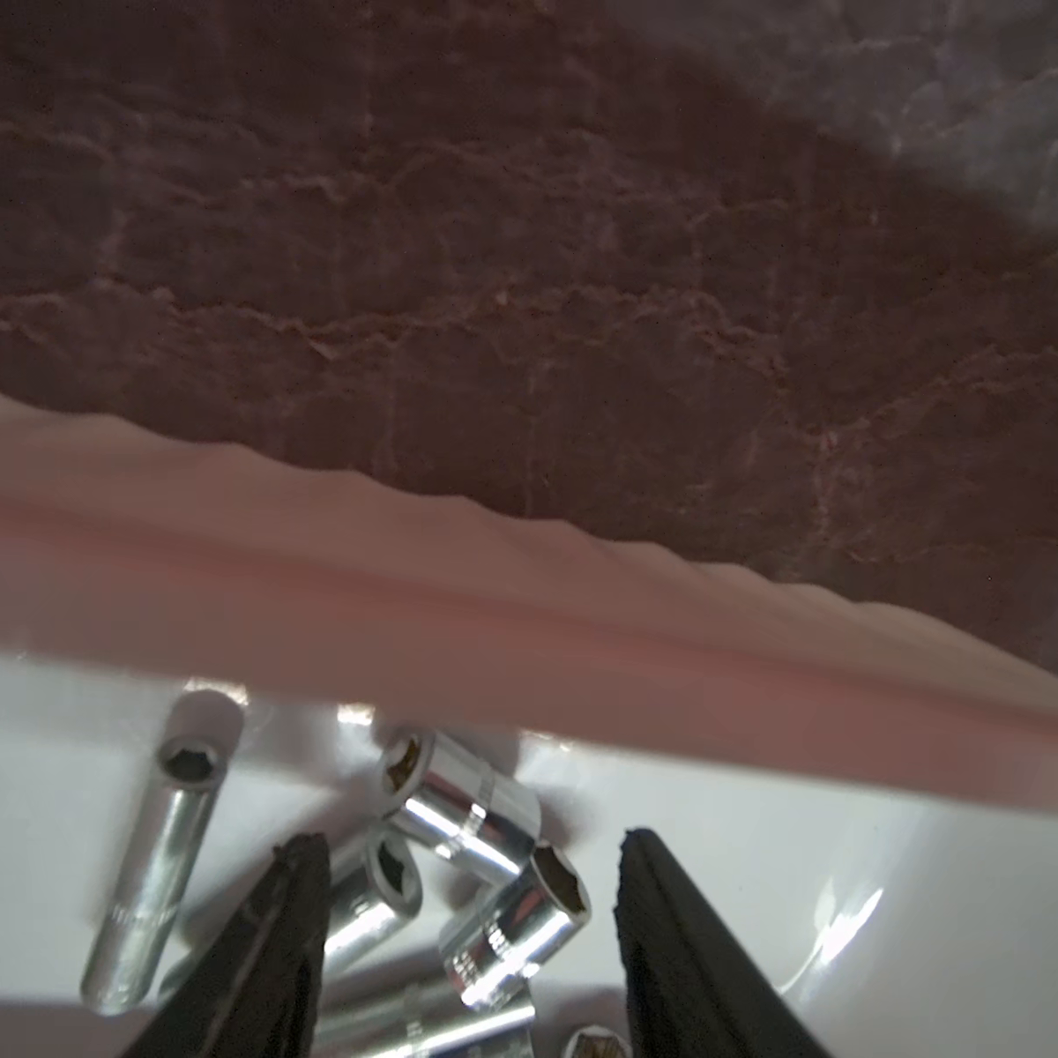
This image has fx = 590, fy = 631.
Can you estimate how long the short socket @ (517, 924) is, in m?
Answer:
Judging from the image, the short socket @ (517, 924) is about 0.030 m long.
